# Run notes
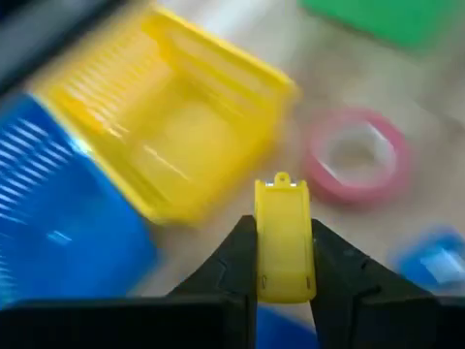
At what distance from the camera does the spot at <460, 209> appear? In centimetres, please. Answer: I'd estimate 18.0 centimetres.
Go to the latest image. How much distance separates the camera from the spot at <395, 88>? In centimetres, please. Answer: 23.0 centimetres from the camera.
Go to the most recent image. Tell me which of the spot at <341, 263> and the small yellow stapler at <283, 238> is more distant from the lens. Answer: The small yellow stapler at <283, 238> is farther.
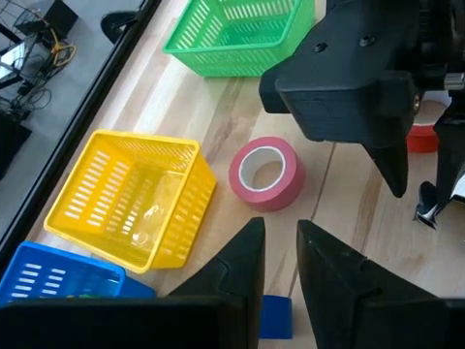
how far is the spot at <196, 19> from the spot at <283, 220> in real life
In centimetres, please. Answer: Estimated: 26.8 centimetres.
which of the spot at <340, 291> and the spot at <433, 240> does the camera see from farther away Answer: The spot at <433, 240> sits farther back.
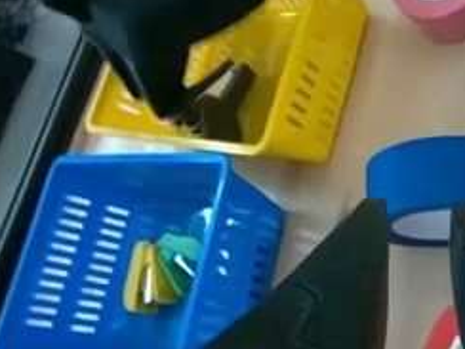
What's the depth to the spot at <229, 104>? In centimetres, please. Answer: About 35.6 centimetres from the camera.
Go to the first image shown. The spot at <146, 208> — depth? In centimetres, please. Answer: The camera is 16.6 centimetres from the spot at <146, 208>.
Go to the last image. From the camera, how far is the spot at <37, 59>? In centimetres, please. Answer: About 284.0 centimetres.
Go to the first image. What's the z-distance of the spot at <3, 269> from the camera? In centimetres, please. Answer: 23.2 centimetres or so.
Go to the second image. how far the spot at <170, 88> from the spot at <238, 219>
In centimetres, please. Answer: 22.0 centimetres or so.
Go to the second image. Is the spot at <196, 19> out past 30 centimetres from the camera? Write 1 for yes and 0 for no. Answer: 1
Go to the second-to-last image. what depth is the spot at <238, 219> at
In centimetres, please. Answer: The camera is 28.1 centimetres from the spot at <238, 219>.
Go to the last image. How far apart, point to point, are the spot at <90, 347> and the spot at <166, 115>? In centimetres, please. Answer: About 14.6 centimetres, straight-line.
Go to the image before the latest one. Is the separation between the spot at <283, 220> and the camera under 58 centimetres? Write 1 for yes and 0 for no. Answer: 1
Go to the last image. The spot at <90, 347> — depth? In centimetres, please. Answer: I'd say 39.0 centimetres.
